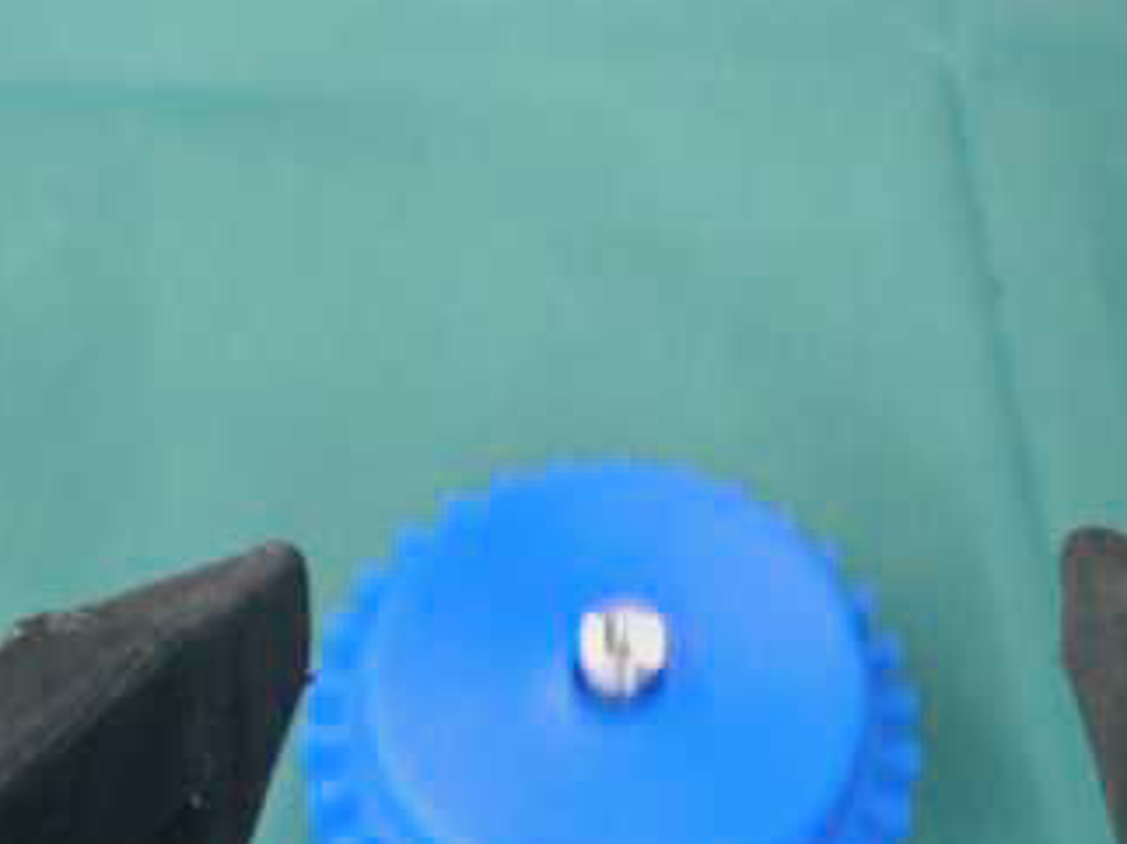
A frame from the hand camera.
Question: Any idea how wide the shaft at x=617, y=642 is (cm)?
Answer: That'd be about 1.3 cm.

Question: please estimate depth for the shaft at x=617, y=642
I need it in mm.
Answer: 321 mm.

